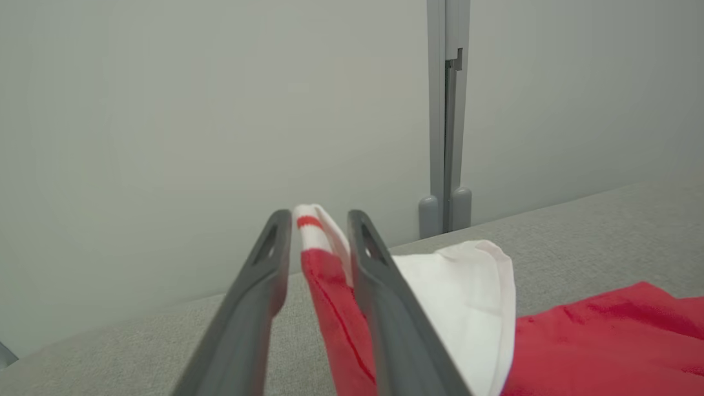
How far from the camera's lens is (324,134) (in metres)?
0.527

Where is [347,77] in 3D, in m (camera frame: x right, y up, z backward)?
(-0.008, 0.188, -0.492)

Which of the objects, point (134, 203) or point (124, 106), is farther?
point (134, 203)

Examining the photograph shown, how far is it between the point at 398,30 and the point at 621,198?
36.5 centimetres

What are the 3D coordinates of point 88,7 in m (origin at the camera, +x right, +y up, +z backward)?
(-0.343, 0.250, -0.373)

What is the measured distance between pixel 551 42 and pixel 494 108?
135 mm

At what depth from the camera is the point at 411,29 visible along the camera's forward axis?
481 mm

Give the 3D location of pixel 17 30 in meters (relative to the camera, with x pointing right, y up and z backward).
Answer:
(-0.442, 0.224, -0.362)

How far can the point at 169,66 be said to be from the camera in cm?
42.8

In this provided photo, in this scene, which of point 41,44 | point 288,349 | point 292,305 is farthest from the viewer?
point 41,44

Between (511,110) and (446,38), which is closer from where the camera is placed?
(446,38)

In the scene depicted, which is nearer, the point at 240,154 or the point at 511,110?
the point at 240,154

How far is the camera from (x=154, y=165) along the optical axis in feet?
1.602

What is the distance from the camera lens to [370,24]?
46.4 cm

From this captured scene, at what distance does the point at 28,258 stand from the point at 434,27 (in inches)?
31.69

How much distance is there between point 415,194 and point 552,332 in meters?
0.417

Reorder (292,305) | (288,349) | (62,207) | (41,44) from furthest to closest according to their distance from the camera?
(62,207)
(41,44)
(292,305)
(288,349)

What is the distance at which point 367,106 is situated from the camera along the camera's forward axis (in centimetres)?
52.2

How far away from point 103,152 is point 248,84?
0.832ft

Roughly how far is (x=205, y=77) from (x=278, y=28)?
0.128m

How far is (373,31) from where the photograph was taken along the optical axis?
47.0 cm

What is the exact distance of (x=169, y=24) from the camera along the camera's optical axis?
15.92 inches

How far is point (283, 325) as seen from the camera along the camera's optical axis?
0.898 ft
